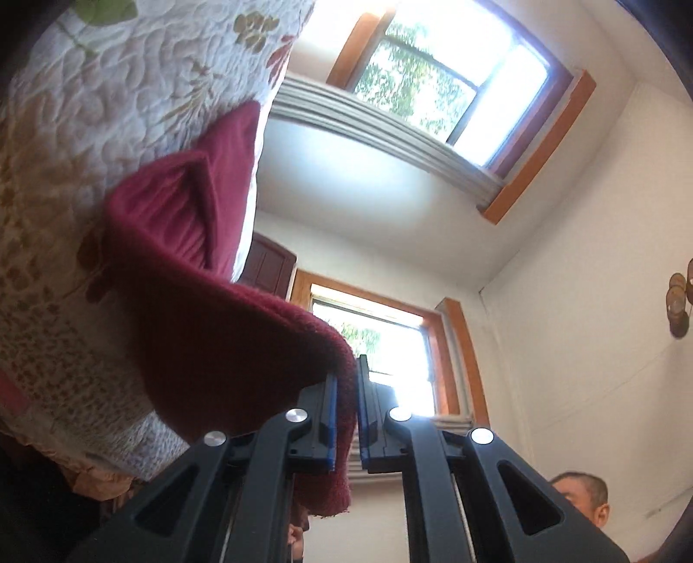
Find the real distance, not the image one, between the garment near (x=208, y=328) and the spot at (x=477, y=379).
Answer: Around 227 cm
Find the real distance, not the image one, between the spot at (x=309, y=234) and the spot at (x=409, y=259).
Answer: Around 107 cm
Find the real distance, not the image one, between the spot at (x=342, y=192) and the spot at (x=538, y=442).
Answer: Around 285 cm
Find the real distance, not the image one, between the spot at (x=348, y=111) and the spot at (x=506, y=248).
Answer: Around 214 cm
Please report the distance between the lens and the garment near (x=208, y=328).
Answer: Around 11 cm
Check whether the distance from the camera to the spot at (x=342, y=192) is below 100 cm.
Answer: No
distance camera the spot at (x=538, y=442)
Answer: Around 163 cm
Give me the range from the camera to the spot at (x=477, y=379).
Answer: Around 195 cm
